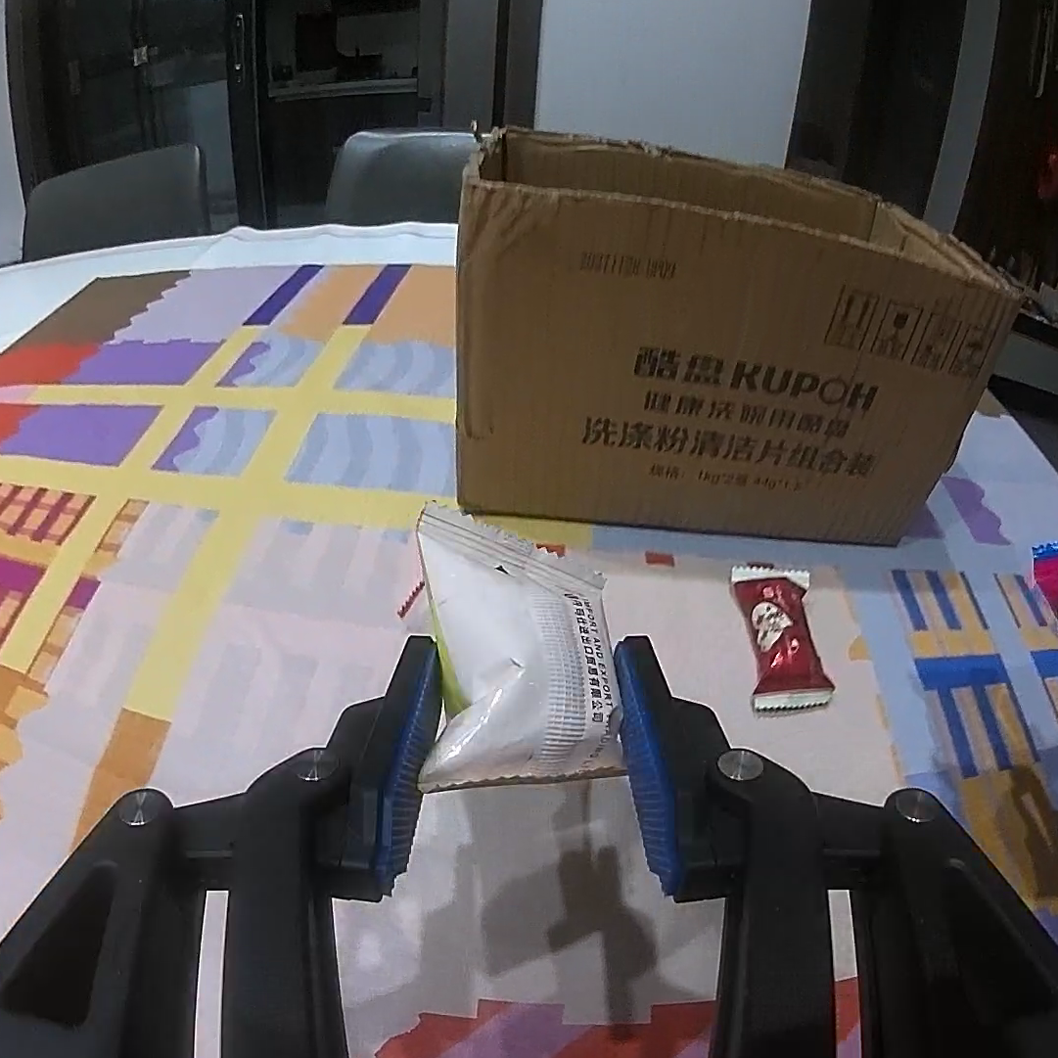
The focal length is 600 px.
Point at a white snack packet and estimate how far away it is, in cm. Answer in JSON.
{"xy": [520, 656], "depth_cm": 10.3}
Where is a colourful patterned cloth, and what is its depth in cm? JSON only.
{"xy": [44, 539], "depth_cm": 24.2}
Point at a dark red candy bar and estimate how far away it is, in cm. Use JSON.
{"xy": [778, 653], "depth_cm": 20.8}
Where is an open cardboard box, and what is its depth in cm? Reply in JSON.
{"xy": [720, 362], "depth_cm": 21.0}
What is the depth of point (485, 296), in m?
0.200
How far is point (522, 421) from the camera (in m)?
0.236
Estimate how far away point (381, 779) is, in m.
0.071
